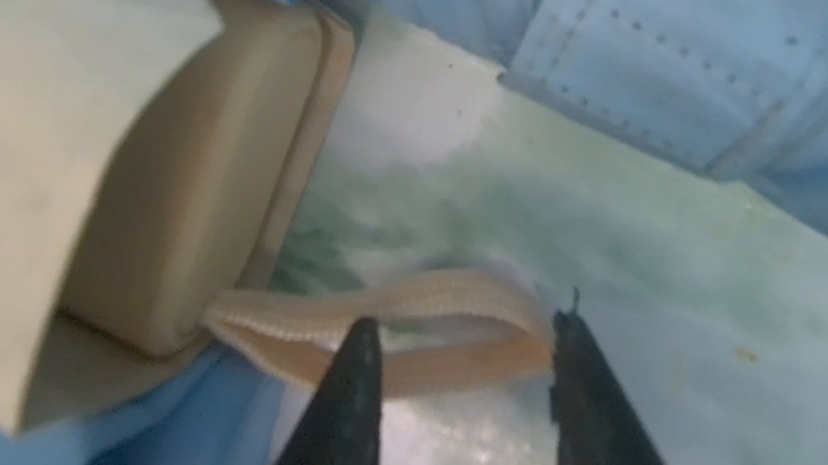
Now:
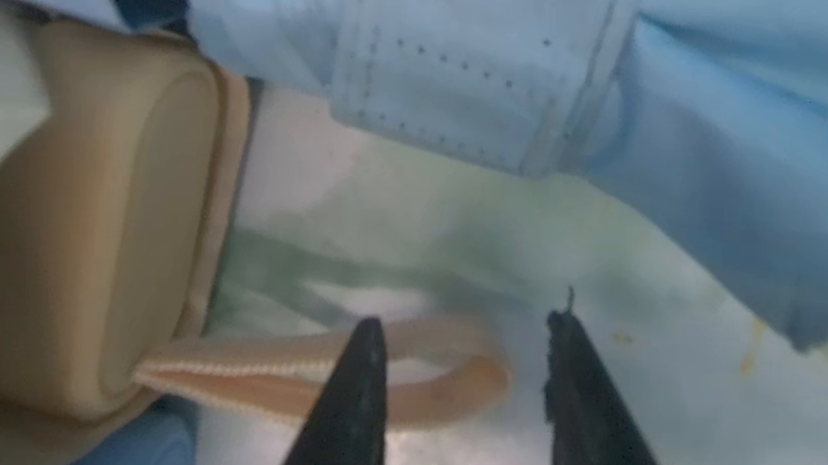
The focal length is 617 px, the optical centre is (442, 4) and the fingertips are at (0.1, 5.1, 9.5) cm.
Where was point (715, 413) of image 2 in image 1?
out of view
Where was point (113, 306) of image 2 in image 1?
[204, 243]
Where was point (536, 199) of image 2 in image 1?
[675, 197]
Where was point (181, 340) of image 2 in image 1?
[246, 290]
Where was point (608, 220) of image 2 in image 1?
[751, 230]
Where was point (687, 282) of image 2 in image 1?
out of view
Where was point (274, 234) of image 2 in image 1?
[385, 186]
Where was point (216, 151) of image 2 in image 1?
[308, 106]
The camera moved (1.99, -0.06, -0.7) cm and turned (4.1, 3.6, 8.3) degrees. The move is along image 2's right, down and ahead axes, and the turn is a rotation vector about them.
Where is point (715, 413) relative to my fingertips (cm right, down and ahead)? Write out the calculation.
In image 1: out of view, so can't triangulate
Depth by eye: about 10.5 cm
Right of the camera: about 4.6 cm
Down from the camera: about 6.5 cm
From the fingertips = (right, down, depth) - fingertips = (4.6, 6.5, 10.5) - (0.1, 5.1, 9.5) = (4.5, 1.4, 1.0) cm
Is that point where the fingertips would close? maybe
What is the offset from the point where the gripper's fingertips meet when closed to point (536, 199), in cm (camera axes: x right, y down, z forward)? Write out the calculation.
In image 1: (675, 197)
Lens distortion: small
Corrected for the turn = (675, 197) rotated by (-4.1, -3.6, -8.3) degrees = (665, 208)
Disparity in x = 665 - 536 = 129 px
Pixels from centre = 665 - 442 = 223 px
Depth = (focal length * move right - pixels from centre * move ahead) / disparity = (617 * 1.99 - 223 * (-0.7)) / 129 = (1227.83 - (-156.1)) / 129 = 1383.93 / 129 = 10.7 cm
Right of the camera: about 1.6 cm
Down from the camera: about 3.2 cm
From the fingertips = (right, down, depth) - fingertips = (1.6, 3.2, 10.7) - (0.1, 5.1, 9.5) = (1.5, -1.9, 1.2) cm
Is that point where the fingertips would close? no
